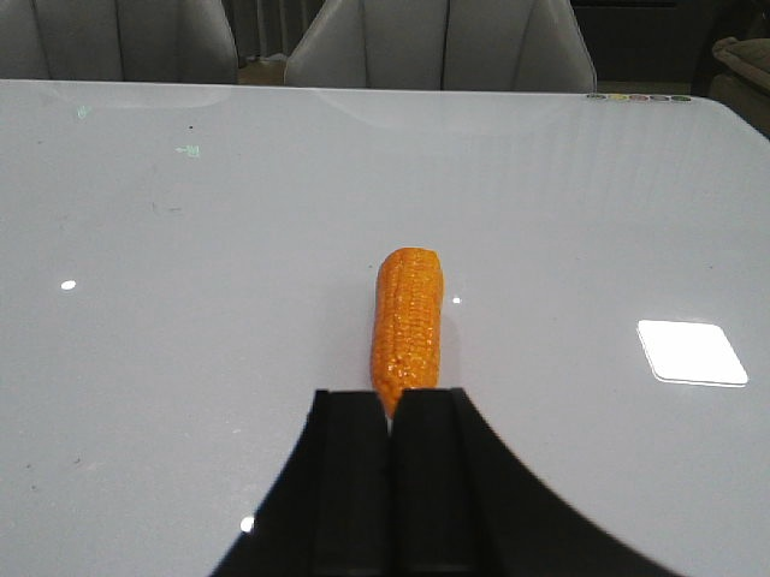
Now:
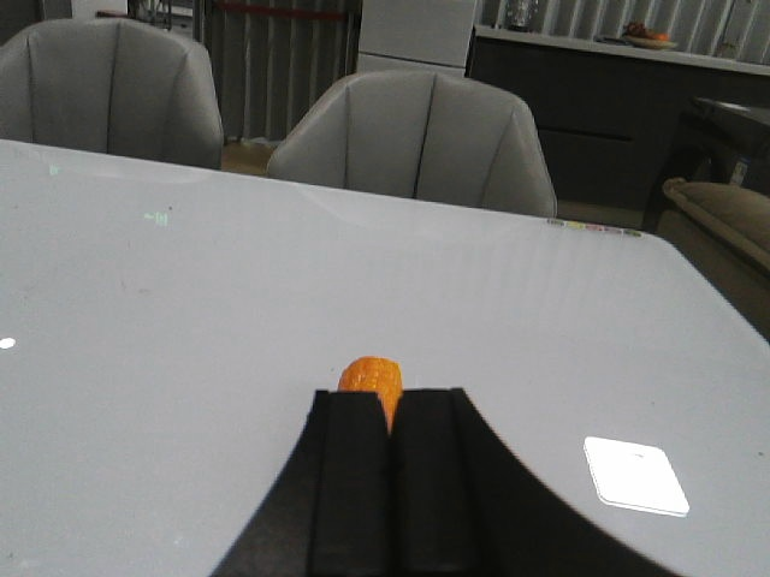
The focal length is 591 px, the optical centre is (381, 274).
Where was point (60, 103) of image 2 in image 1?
[69, 35]
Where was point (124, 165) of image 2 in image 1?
[140, 90]
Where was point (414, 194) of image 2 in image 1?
[441, 84]
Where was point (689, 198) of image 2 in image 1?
[743, 59]
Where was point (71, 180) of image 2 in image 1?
[90, 111]
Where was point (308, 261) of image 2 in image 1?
[336, 166]
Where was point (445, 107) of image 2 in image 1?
out of view
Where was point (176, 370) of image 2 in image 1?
[216, 286]
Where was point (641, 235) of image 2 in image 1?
[691, 99]
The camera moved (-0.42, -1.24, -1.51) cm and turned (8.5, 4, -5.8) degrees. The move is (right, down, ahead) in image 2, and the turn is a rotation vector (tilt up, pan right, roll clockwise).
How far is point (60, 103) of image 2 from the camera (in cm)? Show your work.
Match in image 1: (69, 35)
Lens distortion: small
Without the rotation = (69, 35) rotated by (-8.5, -4, 5.8) degrees = (54, 94)
Shift in y = 94 - 103 = -9 px, too small to triangulate
Estimated depth ~ 115.4 cm
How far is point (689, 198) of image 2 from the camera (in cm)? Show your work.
Match in image 1: (743, 59)
Lens distortion: small
Without the rotation = (743, 59) rotated by (-8.5, -4, 5.8) degrees = (691, 192)
Shift in y = 192 - 198 = -6 px, too small to triangulate
Estimated depth ~ 163.0 cm
